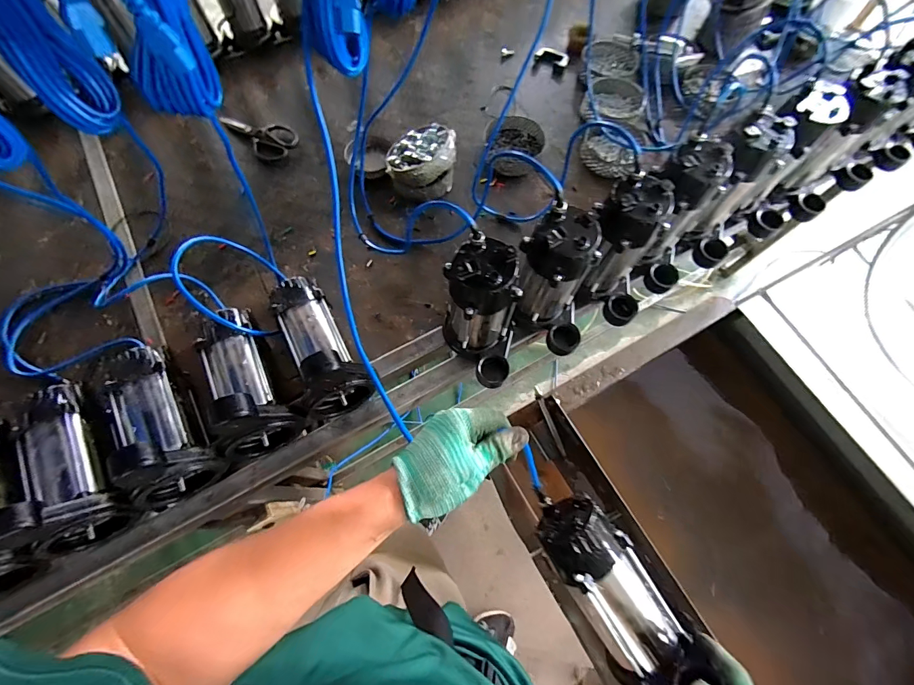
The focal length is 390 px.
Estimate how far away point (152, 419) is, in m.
0.516
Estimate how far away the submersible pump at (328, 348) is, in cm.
63.4
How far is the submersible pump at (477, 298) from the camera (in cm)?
60.6
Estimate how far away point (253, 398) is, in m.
0.548
